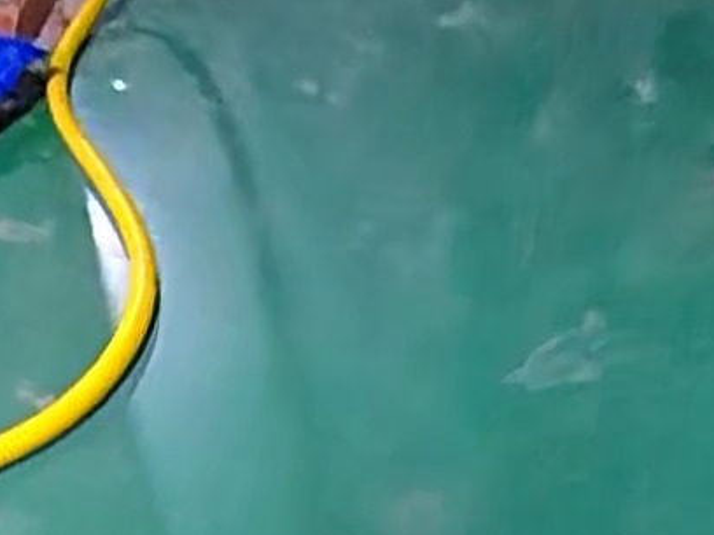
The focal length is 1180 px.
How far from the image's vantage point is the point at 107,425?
2.416ft

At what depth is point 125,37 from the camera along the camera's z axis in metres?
1.304

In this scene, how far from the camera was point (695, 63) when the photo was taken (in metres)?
0.852

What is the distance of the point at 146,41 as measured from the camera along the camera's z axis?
4.224 ft

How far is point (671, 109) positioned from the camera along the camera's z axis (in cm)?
91.8

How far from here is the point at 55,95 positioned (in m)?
1.022

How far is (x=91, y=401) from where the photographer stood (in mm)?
749

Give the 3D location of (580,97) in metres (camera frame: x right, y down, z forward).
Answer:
(0.164, -0.126, 0.909)

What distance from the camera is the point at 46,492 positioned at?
68.6 cm

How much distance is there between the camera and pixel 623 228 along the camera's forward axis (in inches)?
36.94
